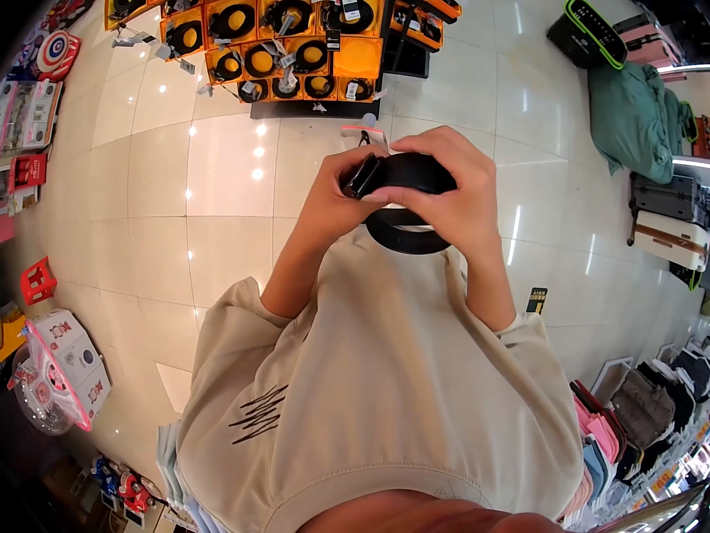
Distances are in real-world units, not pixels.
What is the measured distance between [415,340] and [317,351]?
0.357ft

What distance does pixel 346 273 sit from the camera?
41.5 centimetres

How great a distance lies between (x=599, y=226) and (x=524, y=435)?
212.7 centimetres

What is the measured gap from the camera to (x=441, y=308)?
36.9 centimetres

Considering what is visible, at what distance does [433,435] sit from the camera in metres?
0.183

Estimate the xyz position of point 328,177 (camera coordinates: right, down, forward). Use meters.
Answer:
(-0.026, -0.087, 0.257)

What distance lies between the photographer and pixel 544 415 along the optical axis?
0.209 m

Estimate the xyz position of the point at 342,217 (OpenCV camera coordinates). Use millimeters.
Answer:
(-13, -49, 270)

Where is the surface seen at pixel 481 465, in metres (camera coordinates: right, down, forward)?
(0.098, 0.159, 0.159)

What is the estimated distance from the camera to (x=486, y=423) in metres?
0.196

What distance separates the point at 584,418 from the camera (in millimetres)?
993

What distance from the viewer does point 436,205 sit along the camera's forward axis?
0.754 ft

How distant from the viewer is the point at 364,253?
18.12 inches

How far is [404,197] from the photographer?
0.761ft
